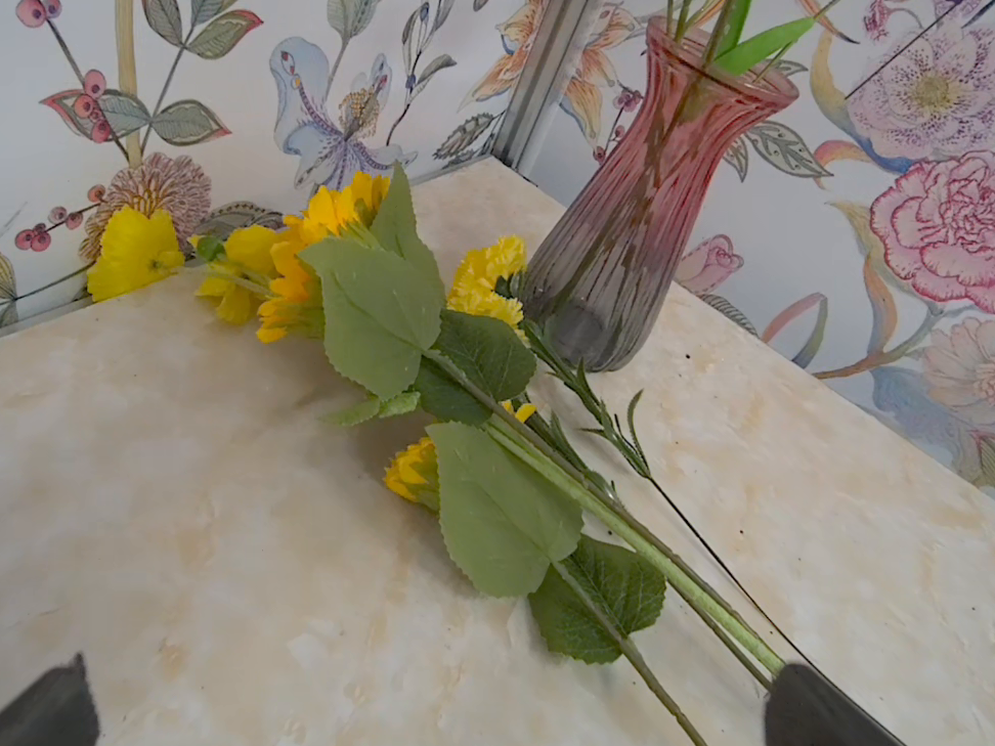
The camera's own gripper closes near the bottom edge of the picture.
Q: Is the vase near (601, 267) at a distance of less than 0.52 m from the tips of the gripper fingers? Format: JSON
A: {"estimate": true}
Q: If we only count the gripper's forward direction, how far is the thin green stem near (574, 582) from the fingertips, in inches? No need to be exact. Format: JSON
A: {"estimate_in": 7}
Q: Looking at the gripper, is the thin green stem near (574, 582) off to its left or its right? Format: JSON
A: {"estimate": "right"}
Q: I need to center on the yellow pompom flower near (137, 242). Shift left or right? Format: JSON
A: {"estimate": "left"}
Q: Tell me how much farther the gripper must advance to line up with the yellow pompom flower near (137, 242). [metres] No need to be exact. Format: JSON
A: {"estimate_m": 0.33}
